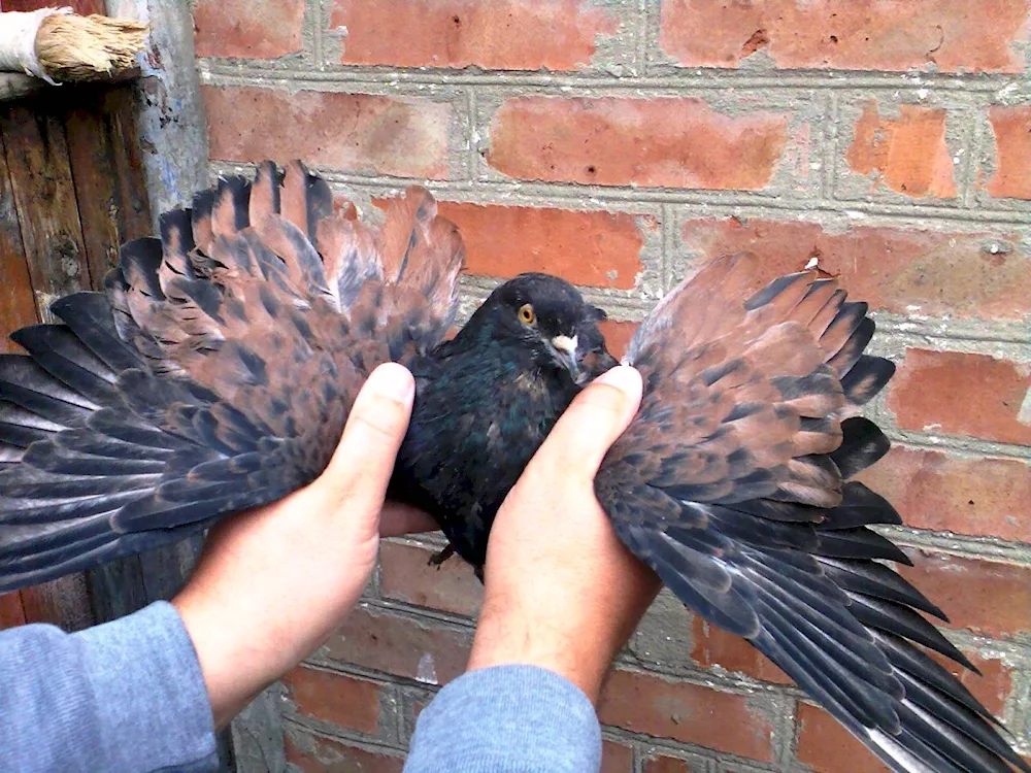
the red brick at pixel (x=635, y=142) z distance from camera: 44.1 in
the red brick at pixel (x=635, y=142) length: 8.9 in
